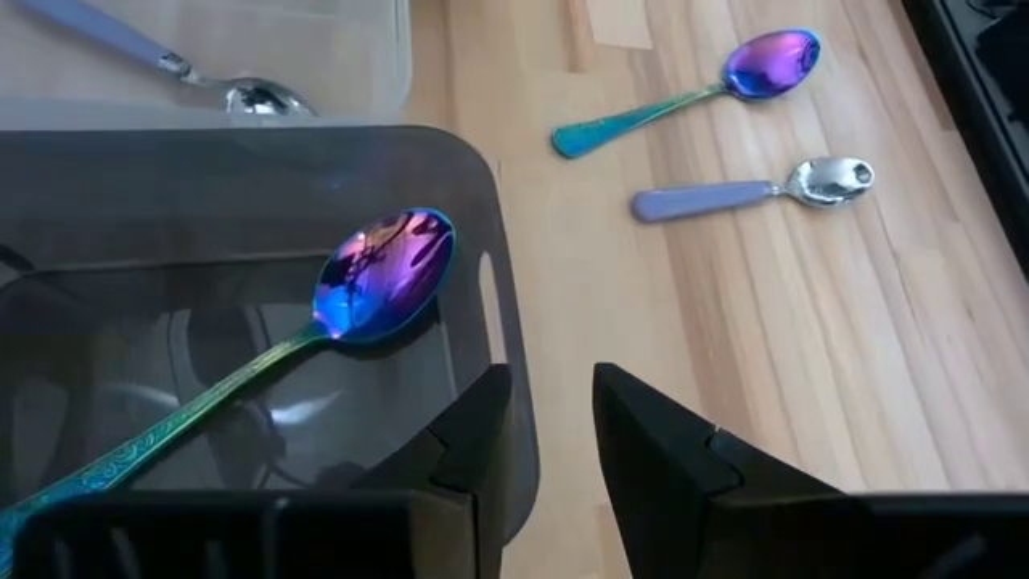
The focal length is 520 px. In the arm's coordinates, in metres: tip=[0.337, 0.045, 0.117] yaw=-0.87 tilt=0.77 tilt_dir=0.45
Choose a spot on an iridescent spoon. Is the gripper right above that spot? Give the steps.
Iridescent spoon: at (383, 275)
Where the gripper would land: (465, 444)
Error right in the picture ≈ -0.040 m
Error up in the picture ≈ 0.057 m
Picture right, in the arm's axes = (cos(yaw), sin(yaw)) = (cos(-0.87), sin(-0.87)) = (0.645, -0.764)
Picture up, in the arm's axes = (-sin(yaw), cos(yaw)) = (0.764, 0.645)
Move = error right × picture right + error up × picture up = -0.040 × (0.645, -0.764) + 0.057 × (0.764, 0.645) = (0.018, 0.067) m
New position = tip + move = (0.337, 0.045) + (0.018, 0.067) = (0.355, 0.112) m
Length of the move = √(0.018² + 0.067²) = 0.069 m
Lined up (within 0.02 m)? 0.069 ≥ 0.02, so no
